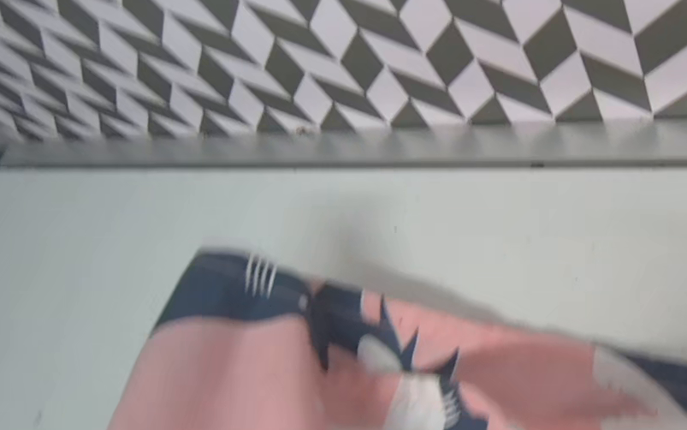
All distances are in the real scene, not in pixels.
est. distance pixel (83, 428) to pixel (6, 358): 9.2 centimeters
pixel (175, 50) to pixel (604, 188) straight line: 24.5 centimeters
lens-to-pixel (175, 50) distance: 37.6 centimeters
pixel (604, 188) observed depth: 25.0 centimeters
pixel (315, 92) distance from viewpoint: 35.4 centimeters
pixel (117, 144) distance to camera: 49.4 centimeters
